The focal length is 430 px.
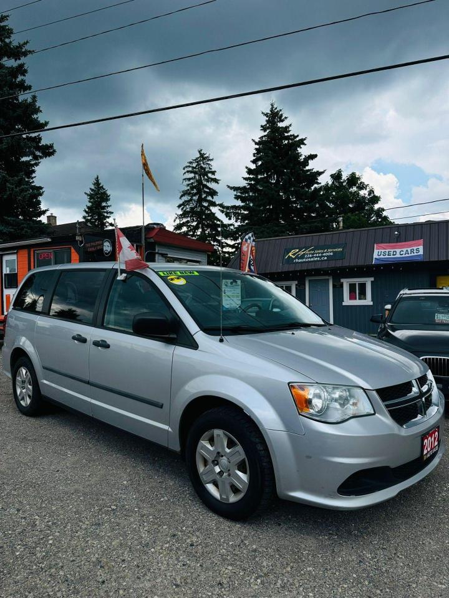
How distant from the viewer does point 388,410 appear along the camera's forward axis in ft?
8.31

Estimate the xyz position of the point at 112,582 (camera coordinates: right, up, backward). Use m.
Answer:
(-0.56, -1.43, -2.14)

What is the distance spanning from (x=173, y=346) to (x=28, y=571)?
1.53m

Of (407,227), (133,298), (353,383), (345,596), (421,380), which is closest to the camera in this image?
(345,596)

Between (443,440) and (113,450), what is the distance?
273 centimetres

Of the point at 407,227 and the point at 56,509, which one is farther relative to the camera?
the point at 407,227

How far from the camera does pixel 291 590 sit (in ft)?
6.88

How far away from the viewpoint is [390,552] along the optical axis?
7.88 feet

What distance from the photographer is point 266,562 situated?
2307 millimetres

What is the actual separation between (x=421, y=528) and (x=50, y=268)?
4.34 m

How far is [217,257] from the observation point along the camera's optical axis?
119 feet

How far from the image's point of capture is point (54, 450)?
3.91 meters

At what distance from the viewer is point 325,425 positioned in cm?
236

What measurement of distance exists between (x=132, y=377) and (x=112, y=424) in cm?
57

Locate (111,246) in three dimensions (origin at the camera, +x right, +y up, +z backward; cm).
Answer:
(-374, 172, -1404)

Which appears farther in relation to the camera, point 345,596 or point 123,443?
point 123,443

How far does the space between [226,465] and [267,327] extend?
111 cm

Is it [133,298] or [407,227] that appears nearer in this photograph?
[133,298]

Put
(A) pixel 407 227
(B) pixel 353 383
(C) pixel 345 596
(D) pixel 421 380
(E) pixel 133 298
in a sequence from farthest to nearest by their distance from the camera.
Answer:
(A) pixel 407 227, (E) pixel 133 298, (D) pixel 421 380, (B) pixel 353 383, (C) pixel 345 596

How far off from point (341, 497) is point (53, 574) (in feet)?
5.17

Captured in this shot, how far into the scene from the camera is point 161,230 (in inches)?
594

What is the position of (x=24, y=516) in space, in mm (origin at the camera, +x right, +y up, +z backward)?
(-1311, -1421, -2779)

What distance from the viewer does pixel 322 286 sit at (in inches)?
744
